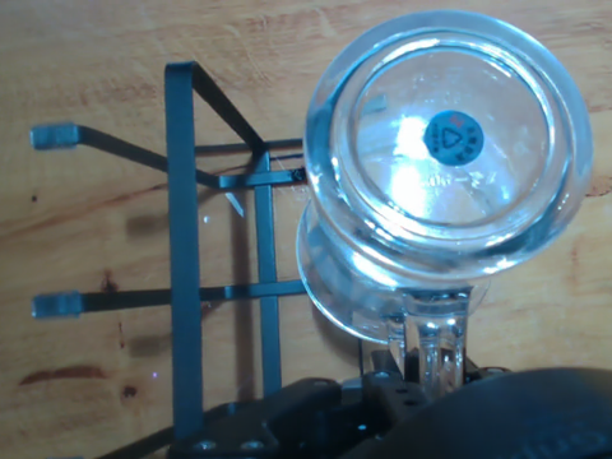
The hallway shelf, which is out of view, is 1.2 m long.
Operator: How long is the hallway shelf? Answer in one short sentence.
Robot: The hallway shelf is 1.2 m long.
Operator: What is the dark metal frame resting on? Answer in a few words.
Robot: A wooden surface
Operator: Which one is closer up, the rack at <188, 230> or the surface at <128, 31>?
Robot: rack at <188, 230>
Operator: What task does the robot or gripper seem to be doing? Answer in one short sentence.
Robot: It seems to be putting a glass mug onto a dark rack or taking it off.
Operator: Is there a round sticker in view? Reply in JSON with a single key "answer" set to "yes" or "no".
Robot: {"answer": "yes"}
